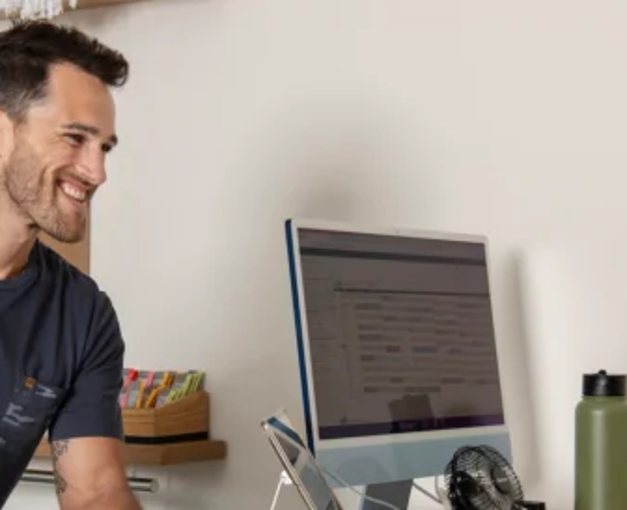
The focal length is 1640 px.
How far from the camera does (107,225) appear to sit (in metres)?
3.28

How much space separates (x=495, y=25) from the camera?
283 centimetres

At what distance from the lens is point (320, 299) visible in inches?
91.1

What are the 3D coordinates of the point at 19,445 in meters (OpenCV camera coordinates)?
(-0.40, 0.26, 2.21)

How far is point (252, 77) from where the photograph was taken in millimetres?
3105

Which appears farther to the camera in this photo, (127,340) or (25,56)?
(127,340)

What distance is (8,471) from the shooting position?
2228 millimetres

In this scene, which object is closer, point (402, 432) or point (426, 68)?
point (402, 432)

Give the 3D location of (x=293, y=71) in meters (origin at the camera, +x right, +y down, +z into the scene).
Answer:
(-0.04, -0.34, 3.06)

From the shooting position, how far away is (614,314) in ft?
8.86

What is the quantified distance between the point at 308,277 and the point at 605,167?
66cm

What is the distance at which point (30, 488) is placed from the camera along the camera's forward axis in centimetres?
329

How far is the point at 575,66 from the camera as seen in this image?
275 centimetres

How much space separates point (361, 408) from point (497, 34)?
0.79m

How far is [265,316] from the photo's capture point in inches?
121

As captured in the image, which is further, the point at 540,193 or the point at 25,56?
the point at 540,193

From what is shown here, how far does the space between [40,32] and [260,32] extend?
0.91m

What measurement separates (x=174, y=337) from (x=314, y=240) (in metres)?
0.92

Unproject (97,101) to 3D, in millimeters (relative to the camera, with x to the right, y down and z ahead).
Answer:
(-293, -208, 2242)

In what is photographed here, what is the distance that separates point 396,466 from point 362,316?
0.23 meters

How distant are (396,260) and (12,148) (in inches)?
24.4
